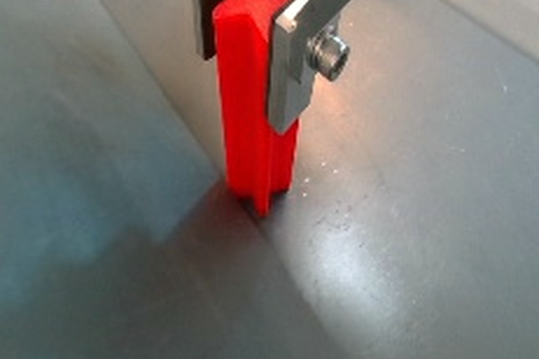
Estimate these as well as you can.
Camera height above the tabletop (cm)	19
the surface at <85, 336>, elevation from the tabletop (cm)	8
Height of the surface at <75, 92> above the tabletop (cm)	5
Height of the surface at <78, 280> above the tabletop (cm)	8
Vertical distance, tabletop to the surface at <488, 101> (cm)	0
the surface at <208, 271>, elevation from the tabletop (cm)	4
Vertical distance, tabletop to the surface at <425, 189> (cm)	0
